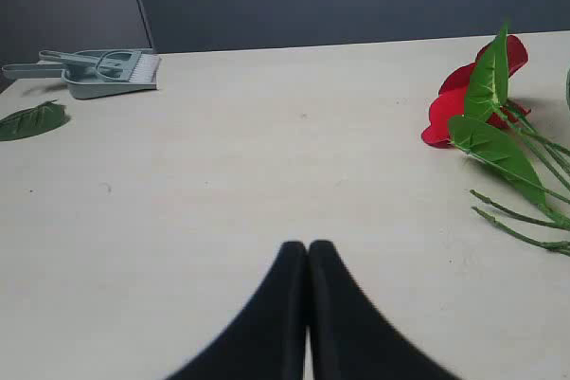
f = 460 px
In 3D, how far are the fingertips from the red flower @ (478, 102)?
32 centimetres
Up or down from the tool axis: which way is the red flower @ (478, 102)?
down
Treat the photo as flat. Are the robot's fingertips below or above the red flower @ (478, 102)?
below
